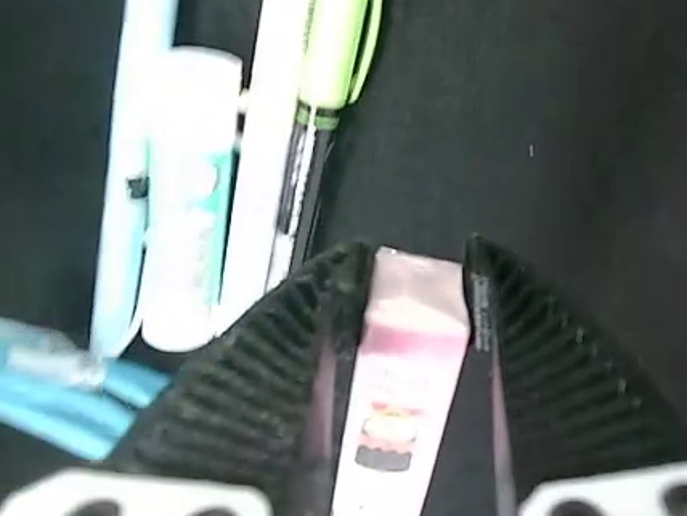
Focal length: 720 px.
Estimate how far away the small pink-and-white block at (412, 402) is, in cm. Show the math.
Actual span ≈ 1.8 cm
Endpoints: (350, 390), (448, 410)
Apparent span = √((448 - 350)² + (410 - 390)²) = 100 px
Depth = focal length · actual span / apparent span = 720 · 1.8 / 100 = 13.0 cm
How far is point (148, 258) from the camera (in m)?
0.199
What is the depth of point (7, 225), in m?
0.210
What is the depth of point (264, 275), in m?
0.202
